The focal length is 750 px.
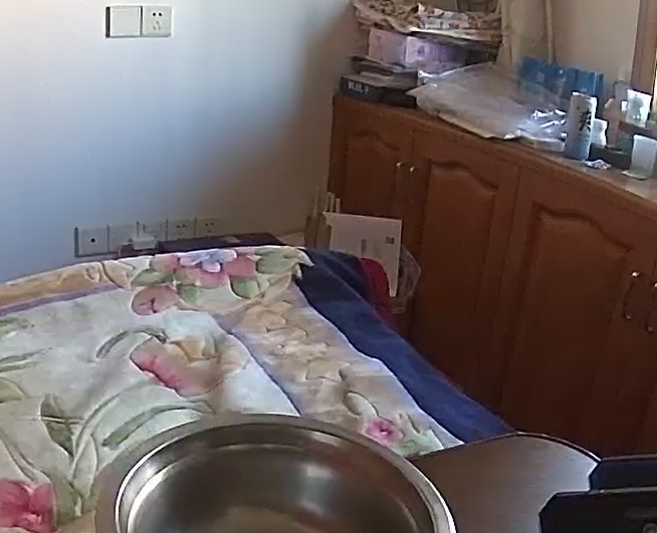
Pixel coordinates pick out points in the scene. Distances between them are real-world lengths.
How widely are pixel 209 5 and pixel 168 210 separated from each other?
0.57 m

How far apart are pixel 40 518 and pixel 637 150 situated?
138.8cm

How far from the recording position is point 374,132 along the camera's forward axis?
1992 millimetres

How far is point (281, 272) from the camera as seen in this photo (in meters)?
1.25

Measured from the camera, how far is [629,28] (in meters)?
1.69

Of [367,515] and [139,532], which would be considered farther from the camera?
[367,515]

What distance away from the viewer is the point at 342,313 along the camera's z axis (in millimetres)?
1173

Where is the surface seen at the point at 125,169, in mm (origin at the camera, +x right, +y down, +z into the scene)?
(-510, -264, 1892)

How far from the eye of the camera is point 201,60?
74.95 inches

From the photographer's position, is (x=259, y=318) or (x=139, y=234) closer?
(x=259, y=318)

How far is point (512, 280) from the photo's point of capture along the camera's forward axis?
1600 mm

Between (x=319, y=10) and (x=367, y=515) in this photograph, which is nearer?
(x=367, y=515)

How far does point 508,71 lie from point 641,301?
31.43 inches

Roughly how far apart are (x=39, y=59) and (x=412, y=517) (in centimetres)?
170.0

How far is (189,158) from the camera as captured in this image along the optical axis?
1.98 meters

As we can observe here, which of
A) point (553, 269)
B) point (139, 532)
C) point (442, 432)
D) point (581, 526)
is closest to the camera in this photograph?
point (581, 526)

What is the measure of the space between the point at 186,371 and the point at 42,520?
0.32 metres

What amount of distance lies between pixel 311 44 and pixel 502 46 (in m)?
0.51

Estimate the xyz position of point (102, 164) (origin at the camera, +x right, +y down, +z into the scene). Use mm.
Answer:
(-559, -277, 1860)

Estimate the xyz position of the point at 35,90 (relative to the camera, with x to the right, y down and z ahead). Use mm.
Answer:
(-684, -458, 1714)

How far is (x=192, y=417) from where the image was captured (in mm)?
866

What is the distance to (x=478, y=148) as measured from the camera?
1656 mm

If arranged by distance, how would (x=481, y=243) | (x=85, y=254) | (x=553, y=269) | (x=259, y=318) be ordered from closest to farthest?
(x=259, y=318), (x=553, y=269), (x=481, y=243), (x=85, y=254)
